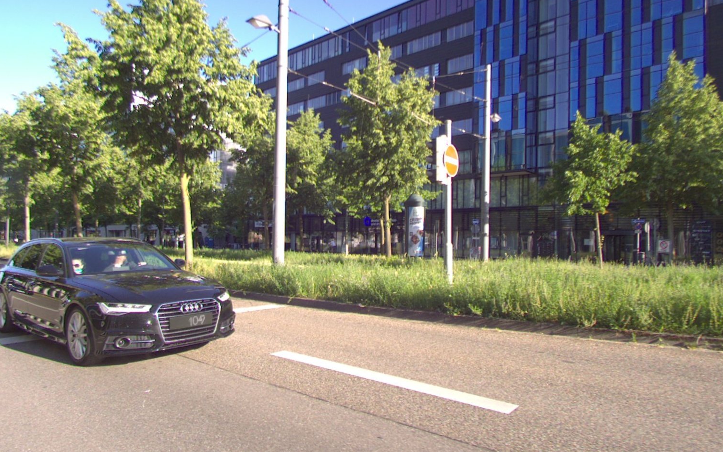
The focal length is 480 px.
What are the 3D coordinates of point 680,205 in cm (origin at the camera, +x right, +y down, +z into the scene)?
(1797, -115, 2806)

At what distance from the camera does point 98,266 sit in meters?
7.10

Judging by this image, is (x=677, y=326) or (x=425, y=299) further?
(x=425, y=299)

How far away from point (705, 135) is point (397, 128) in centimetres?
1646

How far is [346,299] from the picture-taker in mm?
9575

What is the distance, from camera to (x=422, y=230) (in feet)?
113

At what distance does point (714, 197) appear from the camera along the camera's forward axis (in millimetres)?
24632

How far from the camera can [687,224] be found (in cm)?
3714

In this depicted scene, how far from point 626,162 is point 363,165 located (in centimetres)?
1142

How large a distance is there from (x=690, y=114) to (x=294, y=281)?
23.9 metres

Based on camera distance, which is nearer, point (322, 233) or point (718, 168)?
point (718, 168)

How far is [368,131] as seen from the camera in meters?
25.3

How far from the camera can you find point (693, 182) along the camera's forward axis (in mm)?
28034

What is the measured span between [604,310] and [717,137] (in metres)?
23.1

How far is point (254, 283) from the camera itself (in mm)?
11452

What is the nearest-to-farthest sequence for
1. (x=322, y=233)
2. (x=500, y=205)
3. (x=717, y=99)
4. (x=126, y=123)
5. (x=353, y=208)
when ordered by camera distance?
(x=126, y=123), (x=717, y=99), (x=353, y=208), (x=500, y=205), (x=322, y=233)

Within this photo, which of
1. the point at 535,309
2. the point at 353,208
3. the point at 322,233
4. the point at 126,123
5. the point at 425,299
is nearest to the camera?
the point at 535,309

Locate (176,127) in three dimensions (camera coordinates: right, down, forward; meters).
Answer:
(-6.14, -3.16, 15.61)

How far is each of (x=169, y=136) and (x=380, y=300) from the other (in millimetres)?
11086

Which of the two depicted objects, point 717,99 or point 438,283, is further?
point 717,99

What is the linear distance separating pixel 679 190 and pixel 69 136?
104ft

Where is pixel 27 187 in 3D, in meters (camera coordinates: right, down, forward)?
(-21.12, -2.33, 29.23)

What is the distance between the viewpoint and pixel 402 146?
2183 centimetres
